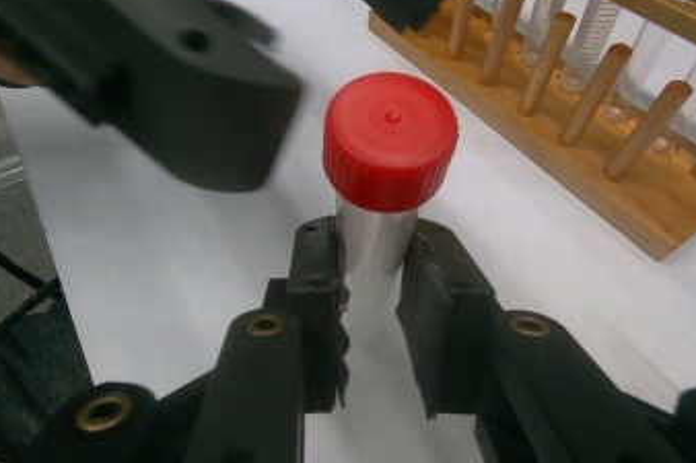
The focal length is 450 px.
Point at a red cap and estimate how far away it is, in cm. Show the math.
Pixel: (390, 120)
Opposite edges: (390, 73), (390, 210)
Apparent span = 210 - 73 = 137 px
Real span ≈ 2.1 cm
Depth = focal length * real span / apparent span = 450 * 2.1 / 137 = 6.9 cm
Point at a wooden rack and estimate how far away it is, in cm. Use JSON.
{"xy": [659, 194], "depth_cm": 22.3}
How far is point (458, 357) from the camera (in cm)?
7.8
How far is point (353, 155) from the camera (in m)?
0.06
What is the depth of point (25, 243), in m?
1.01
